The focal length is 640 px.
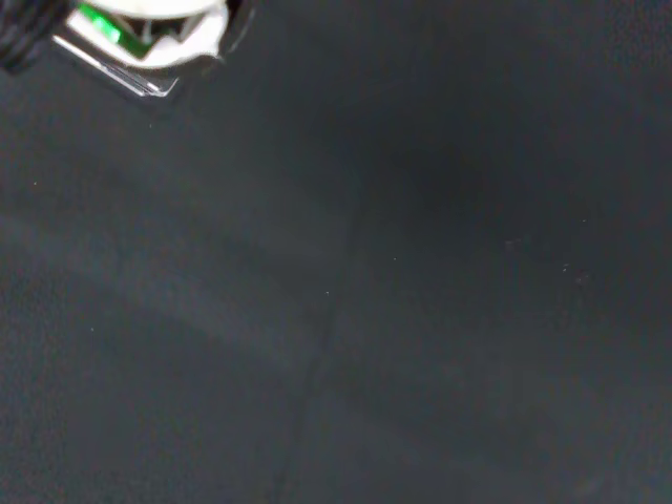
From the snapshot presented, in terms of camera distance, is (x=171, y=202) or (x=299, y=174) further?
(x=299, y=174)

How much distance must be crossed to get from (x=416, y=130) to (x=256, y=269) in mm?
182

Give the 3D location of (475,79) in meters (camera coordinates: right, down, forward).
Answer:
(0.113, -0.144, 0.534)

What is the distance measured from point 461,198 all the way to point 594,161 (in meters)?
0.166

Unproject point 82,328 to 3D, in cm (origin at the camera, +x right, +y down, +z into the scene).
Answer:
(-12.4, 3.6, 31.3)

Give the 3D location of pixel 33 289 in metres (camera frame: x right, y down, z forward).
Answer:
(-0.146, 0.017, 0.310)

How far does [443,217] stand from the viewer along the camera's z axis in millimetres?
458

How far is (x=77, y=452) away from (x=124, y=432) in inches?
0.85

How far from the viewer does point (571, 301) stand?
486 millimetres

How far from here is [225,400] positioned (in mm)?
331

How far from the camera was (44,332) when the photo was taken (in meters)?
0.305

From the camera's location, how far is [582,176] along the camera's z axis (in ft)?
1.808

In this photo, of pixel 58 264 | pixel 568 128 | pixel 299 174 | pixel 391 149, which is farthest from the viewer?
pixel 568 128

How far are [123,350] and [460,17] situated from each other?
40.1cm

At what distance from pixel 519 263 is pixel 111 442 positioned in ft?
1.007

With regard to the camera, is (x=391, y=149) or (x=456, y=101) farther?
(x=456, y=101)

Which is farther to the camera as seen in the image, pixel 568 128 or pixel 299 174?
pixel 568 128

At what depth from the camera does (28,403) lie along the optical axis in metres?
0.290

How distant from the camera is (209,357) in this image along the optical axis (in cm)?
33.6

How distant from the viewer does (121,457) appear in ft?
0.980

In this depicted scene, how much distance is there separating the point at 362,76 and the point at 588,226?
22.4cm

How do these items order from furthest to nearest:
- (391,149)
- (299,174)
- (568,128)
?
(568,128) > (391,149) > (299,174)

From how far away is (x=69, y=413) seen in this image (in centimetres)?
29.6
